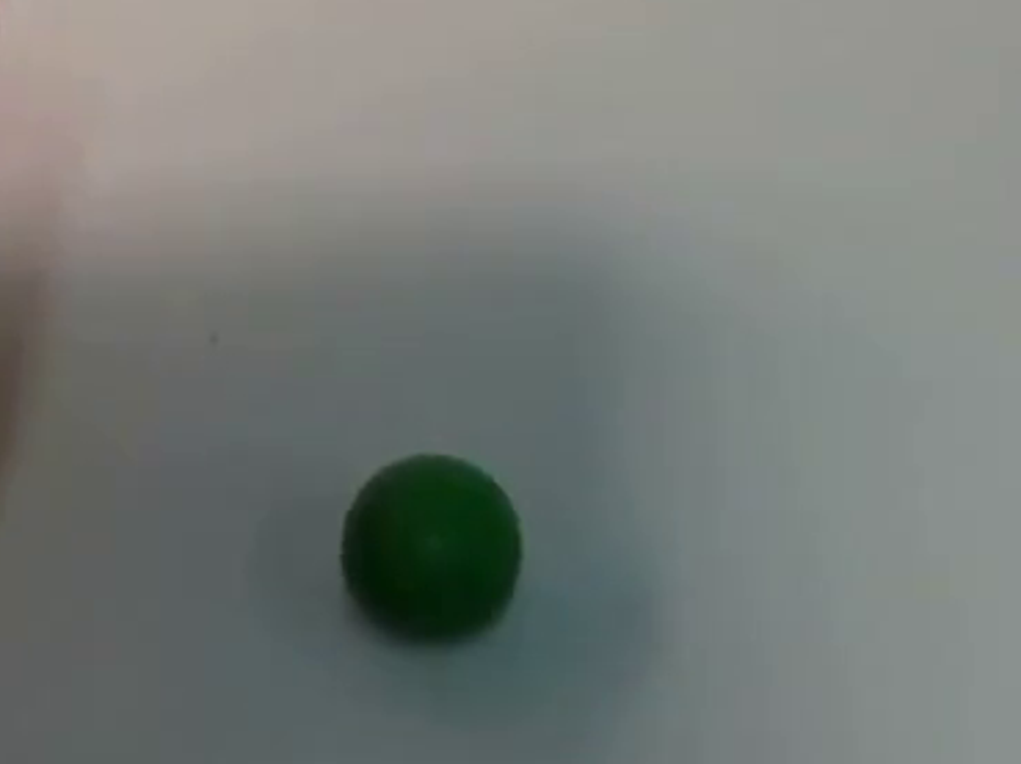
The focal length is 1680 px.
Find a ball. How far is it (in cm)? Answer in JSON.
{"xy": [434, 544], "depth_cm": 39.5}
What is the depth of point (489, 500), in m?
0.404
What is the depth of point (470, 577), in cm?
40.0
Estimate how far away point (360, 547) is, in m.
0.401
